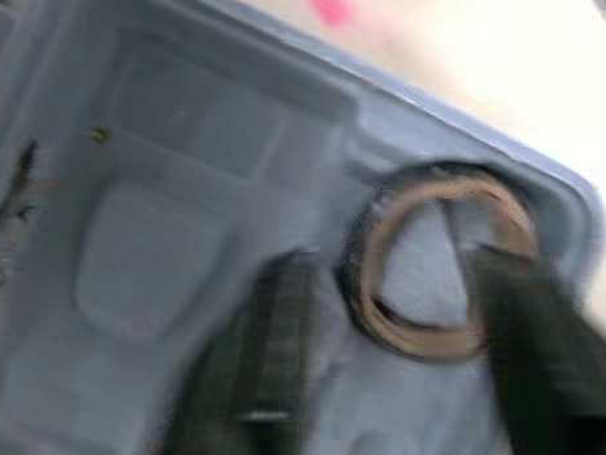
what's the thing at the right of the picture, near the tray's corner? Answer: a brown and black ring, maybe a tape roll
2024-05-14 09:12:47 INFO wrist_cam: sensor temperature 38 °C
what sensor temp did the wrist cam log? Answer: The wrist cam logged a sensor temperature of 38 °C.
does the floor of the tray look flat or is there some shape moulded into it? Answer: It has raised and recessed panels with rounded corners moulded into it.
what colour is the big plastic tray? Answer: bluish grey
Measure the straight-line distance from point 256,186 to the brown tape roll @ 440,260. Answer in inches. Answer: Close to 1.7 inches.
